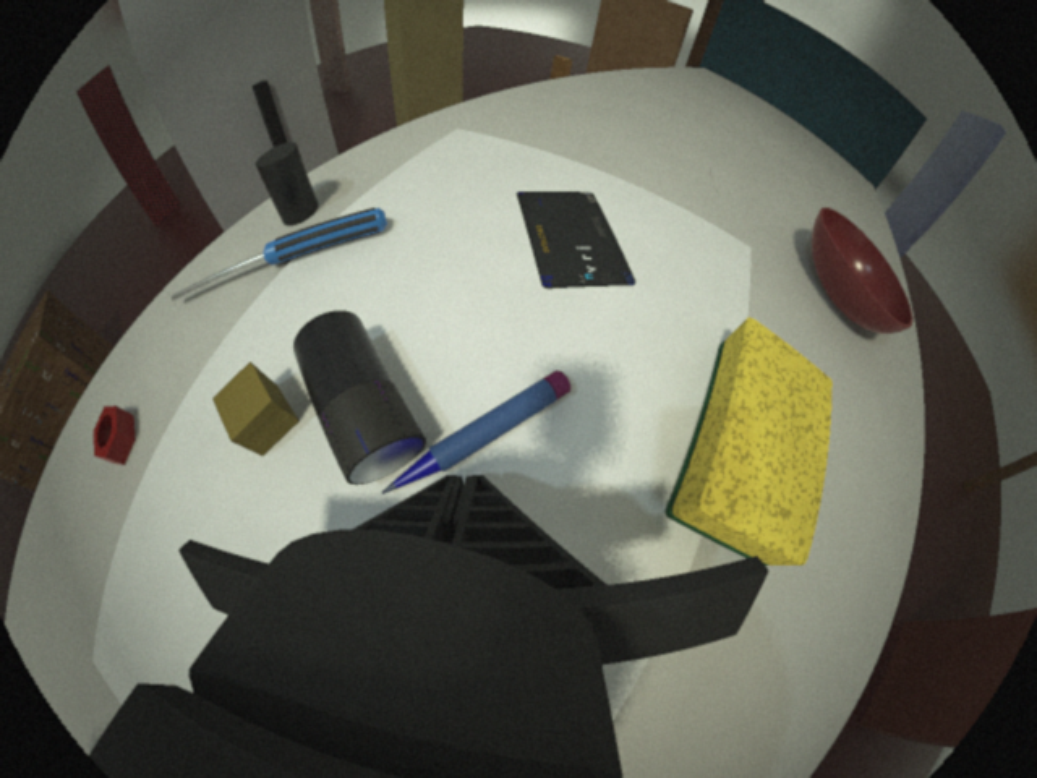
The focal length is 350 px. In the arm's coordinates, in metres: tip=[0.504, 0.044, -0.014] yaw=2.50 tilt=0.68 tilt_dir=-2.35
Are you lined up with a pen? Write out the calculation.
Pen: pixel (485, 428)
Spot straight below the gripper: (469, 493)
Gap right in the image ≈ 0.006 m
Gap up in the image ≈ 0.022 m
Image right, in the arm's axes = (cos(yaw), sin(yaw)) = (cos(2.50), sin(2.50)) = (-0.801, 0.598)
Image up, in the arm's axes = (-sin(yaw), cos(yaw)) = (-0.598, -0.801)
Move = gap right · image right + gap up · image up = 0.006 · (-0.801, 0.598) + 0.022 · (-0.598, -0.801) = (-0.018, -0.014) m
Goal = tip + move = (0.504, 0.044) + (-0.018, -0.014) = (0.486, 0.030) m
Distance to move = √((-0.018)² + (-0.014)²) = 0.023 m
Lined up (within 0.02 m)? 0.023 ≥ 0.02, so no
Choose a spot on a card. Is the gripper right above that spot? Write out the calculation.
Card: pixel (572, 240)
Spot straight below the gripper: (469, 493)
Gap right in the image ≈ 0.054 m
Gap up in the image ≈ 0.136 m
Image right, in the arm's axes = (cos(yaw), sin(yaw)) = (cos(2.50), sin(2.50)) = (-0.801, 0.598)
Image up, in the arm's axes = (-sin(yaw), cos(yaw)) = (-0.598, -0.801)
Move = gap right · image right + gap up · image up = 0.054 · (-0.801, 0.598) + 0.136 · (-0.598, -0.801) = (-0.125, -0.077) m
Goal = tip + move = (0.504, 0.044) + (-0.125, -0.077) = (0.379, -0.033) m
Distance to move = √((-0.125)² + (-0.077)²) = 0.147 m
Lined up (within 0.02 m)? 0.147 ≥ 0.02, so no
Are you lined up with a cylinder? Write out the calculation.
Cylinder: pixel (287, 183)
Spot straight below the gripper: (469, 493)
Gap right in the image ≈ -0.122 m
Gap up in the image ≈ 0.166 m
Image right, in the arm's axes = (cos(yaw), sin(yaw)) = (cos(2.50), sin(2.50)) = (-0.801, 0.598)
Image up, in the arm's axes = (-sin(yaw), cos(yaw)) = (-0.598, -0.801)
Move = gap right · image right + gap up · image up = -0.122 · (-0.801, 0.598) + 0.166 · (-0.598, -0.801) = (-0.002, -0.206) m
Goal = tip + move = (0.504, 0.044) + (-0.002, -0.206) = (0.502, -0.162) m
Distance to move = √((-0.002)² + (-0.206)²) = 0.206 m
Lined up (within 0.02 m)? 0.206 ≥ 0.02, so no
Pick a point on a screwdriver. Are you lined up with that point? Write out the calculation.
Screwdriver: pixel (307, 242)
Spot straight below the gripper: (469, 493)
Gap right in the image ≈ -0.099 m
Gap up in the image ≈ 0.129 m
Image right, in the arm's axes = (cos(yaw), sin(yaw)) = (cos(2.50), sin(2.50)) = (-0.801, 0.598)
Image up, in the arm's axes = (-sin(yaw), cos(yaw)) = (-0.598, -0.801)
Move = gap right · image right + gap up · image up = -0.099 · (-0.801, 0.598) + 0.129 · (-0.598, -0.801) = (0.002, -0.163) m
Goal = tip + move = (0.504, 0.044) + (0.002, -0.163) = (0.506, -0.119) m
Distance to move = √(0.002² + (-0.163)²) = 0.163 m
Lined up (within 0.02 m)? 0.163 ≥ 0.02, so no
